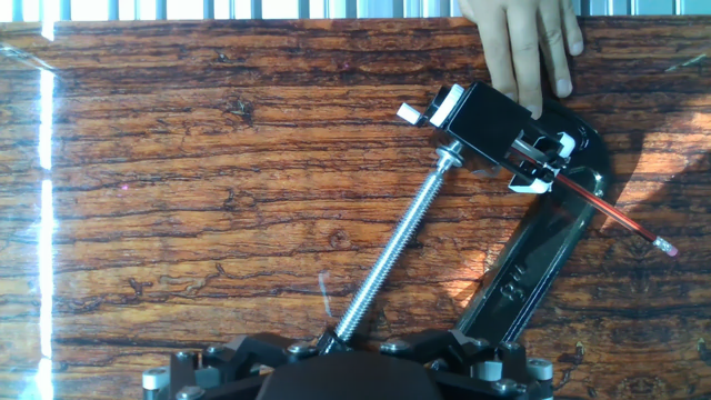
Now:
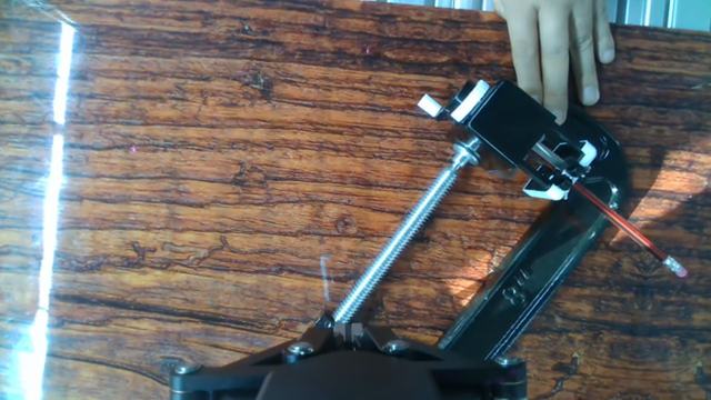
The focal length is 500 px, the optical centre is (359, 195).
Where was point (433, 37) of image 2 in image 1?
[405, 47]
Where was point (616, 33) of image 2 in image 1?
[583, 25]
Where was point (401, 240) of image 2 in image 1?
[395, 248]
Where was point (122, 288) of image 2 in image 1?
[123, 325]
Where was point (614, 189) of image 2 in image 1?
[598, 177]
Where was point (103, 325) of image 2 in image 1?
[107, 364]
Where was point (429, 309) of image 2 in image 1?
[430, 314]
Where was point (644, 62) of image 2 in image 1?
[613, 51]
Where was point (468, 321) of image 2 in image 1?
[469, 322]
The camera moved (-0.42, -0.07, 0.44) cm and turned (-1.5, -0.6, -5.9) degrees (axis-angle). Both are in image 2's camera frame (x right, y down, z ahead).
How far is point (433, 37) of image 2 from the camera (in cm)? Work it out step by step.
Match in image 1: (405, 47)
Lens distortion: small
Without the rotation = (405, 47) rotated by (1.5, 0.6, 5.9) degrees = (426, 38)
Shift in x = 426 - 433 = -7 px, too small to triangulate
Depth by eye ≈ 40.4 cm
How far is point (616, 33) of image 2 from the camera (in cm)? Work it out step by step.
Match in image 1: (583, 25)
Lens distortion: small
Without the rotation = (583, 25) rotated by (1.5, 0.6, 5.9) degrees = (609, 34)
Shift in x = 609 - 616 = -7 px, too small to triangulate
Depth by eye ≈ 40.4 cm
